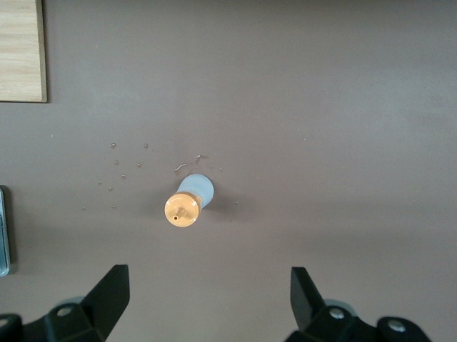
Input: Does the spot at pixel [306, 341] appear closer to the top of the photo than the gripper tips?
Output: No.
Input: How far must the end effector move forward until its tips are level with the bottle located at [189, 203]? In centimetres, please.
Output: About 25.9 cm.
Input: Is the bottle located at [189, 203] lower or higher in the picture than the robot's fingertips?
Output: Higher.
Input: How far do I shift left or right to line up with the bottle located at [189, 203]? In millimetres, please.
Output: 49 mm left.
